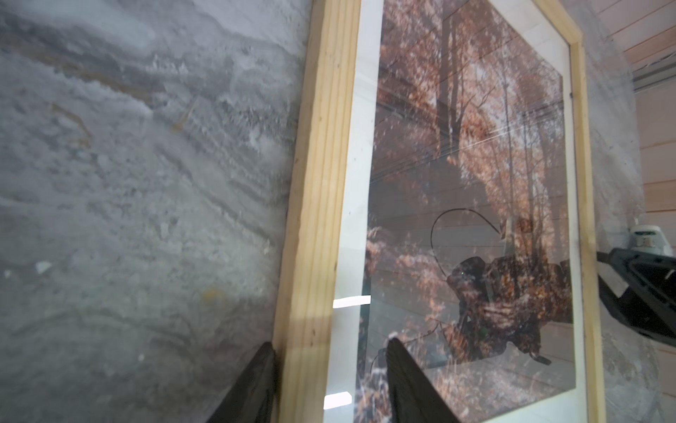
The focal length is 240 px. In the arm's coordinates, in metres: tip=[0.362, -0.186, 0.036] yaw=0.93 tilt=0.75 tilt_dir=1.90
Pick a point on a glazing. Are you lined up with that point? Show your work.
Glazing: pixel (402, 226)
Where the gripper would land if it went straight down: (323, 351)
Error right in the picture ≈ 0.054 m
Error up in the picture ≈ 0.051 m
Picture right, in the arm's axes = (cos(yaw), sin(yaw)) = (cos(0.93), sin(0.93)) = (0.598, 0.802)
Picture up, in the arm's axes = (-sin(yaw), cos(yaw)) = (-0.802, 0.598)
Move = error right * picture right + error up * picture up = 0.054 * (0.598, 0.802) + 0.051 * (-0.802, 0.598) = (-0.009, 0.074) m
New position = tip + move = (0.362, -0.186) + (-0.009, 0.074) = (0.353, -0.112) m
Length of the move = sqrt((-0.009)^2 + 0.074^2) = 0.075 m
Lined up (within 0.02 m)? 0.075 >= 0.02, so no
